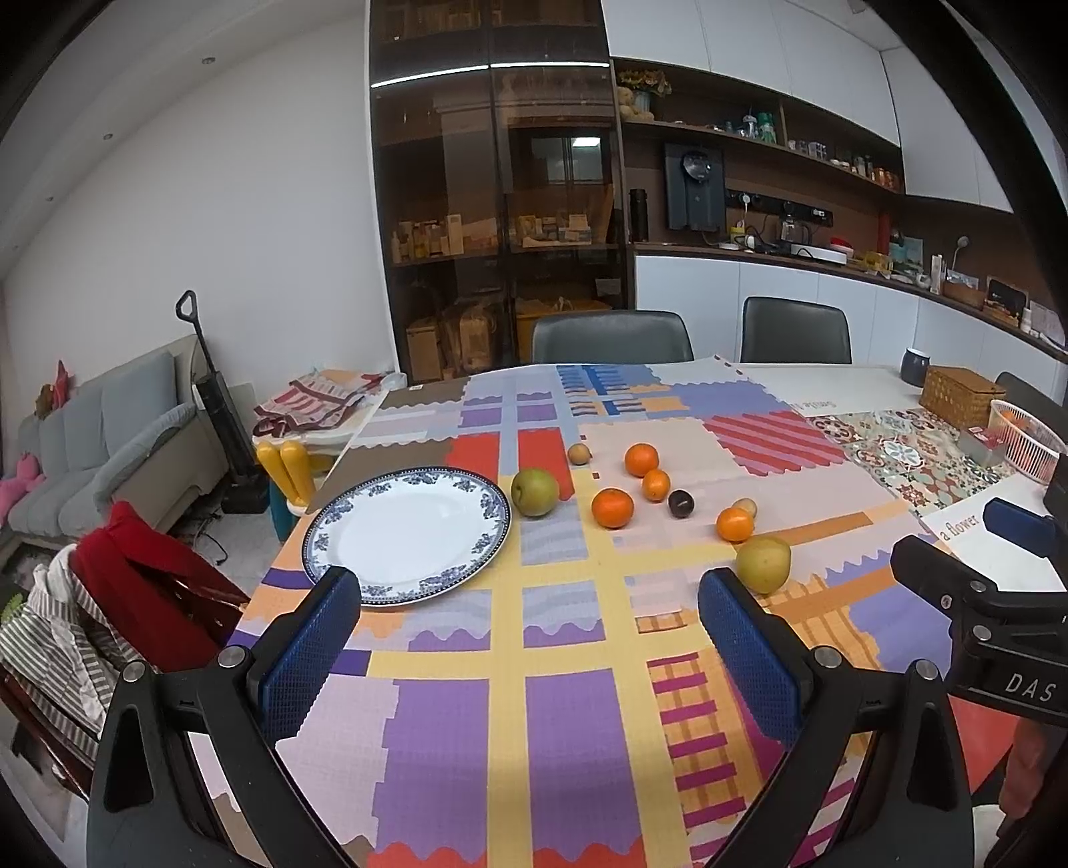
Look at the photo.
**Question:** Getting the big orange seen at x=613, y=507 to the blue-rimmed white plate seen at x=417, y=531 means moving it which way on screen, right or left?
**Answer:** Left

**Question:** Going by the image alone, is the blue-rimmed white plate seen at x=417, y=531 on the right or the left of the dark round fruit seen at x=680, y=501?
**Answer:** Left

**Question:** Would a finger opening of 7 centimetres be wide enough for the big orange seen at x=613, y=507? (yes/no)
**Answer:** Yes

